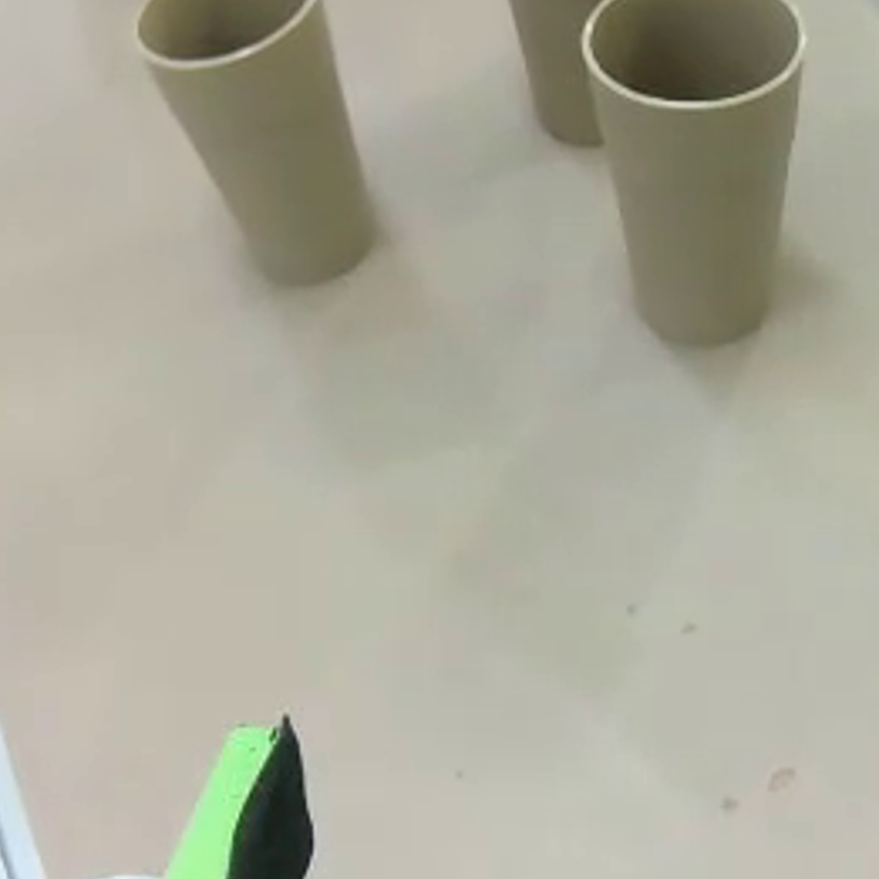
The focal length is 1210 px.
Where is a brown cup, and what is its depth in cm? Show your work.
Pixel: (197, 18)
Edges: (191, 138), (341, 100)
Span in pixels = sqrt((341 - 191)^2 + (138 - 100)^2) = 155 px
Actual span: about 7.1 cm
Depth = focal length * actual span / span in pixels = 1210 * 7.1 / 155 = 55.4 cm
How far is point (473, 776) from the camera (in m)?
0.462
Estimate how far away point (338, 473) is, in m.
0.551
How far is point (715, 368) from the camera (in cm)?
55.6
